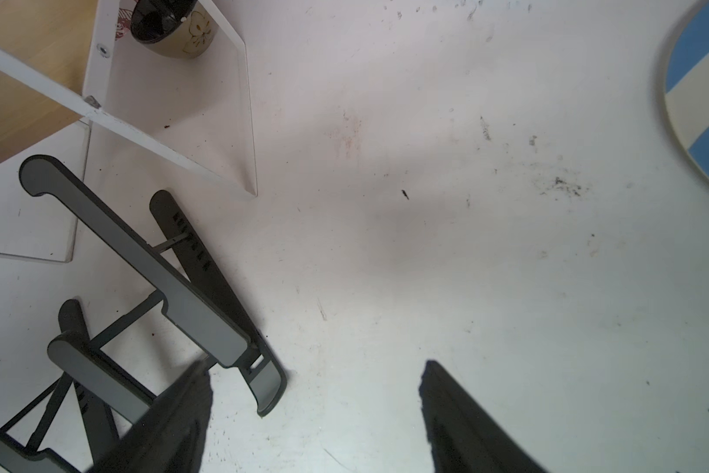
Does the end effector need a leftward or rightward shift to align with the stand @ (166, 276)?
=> left
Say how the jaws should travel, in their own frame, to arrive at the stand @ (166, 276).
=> 10.7 centimetres to the left, 4.8 centimetres down, 10.7 centimetres forward
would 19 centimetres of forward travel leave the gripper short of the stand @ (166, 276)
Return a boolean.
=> false
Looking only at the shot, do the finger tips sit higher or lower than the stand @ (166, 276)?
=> lower
